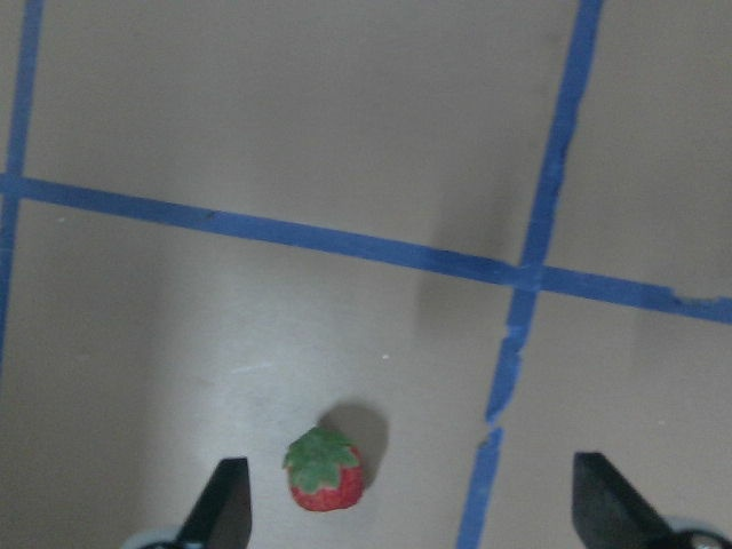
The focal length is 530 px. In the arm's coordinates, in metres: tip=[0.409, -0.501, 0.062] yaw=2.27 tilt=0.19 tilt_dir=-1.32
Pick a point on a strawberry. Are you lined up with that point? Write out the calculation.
Strawberry: pixel (321, 463)
Going straight down, the gripper lands at: (424, 408)
Error right in the picture ≈ -0.038 m
Error up in the picture ≈ -0.015 m
Picture right, in the arm's axes = (cos(yaw), sin(yaw)) = (cos(2.27), sin(2.27)) = (-0.644, 0.765)
Picture up, in the arm's axes = (-sin(yaw), cos(yaw)) = (-0.765, -0.644)
Move = error right × picture right + error up × picture up = -0.038 × (-0.644, 0.765) + (-0.015) × (-0.765, -0.644) = (0.036, -0.019) m
Target = tip + move = (0.409, -0.501) + (0.036, -0.019) = (0.445, -0.520) m
Distance to move = √(0.036² + (-0.019)²) = 0.041 m
Lined up (within 0.02 m)? 0.041 ≥ 0.02, so no
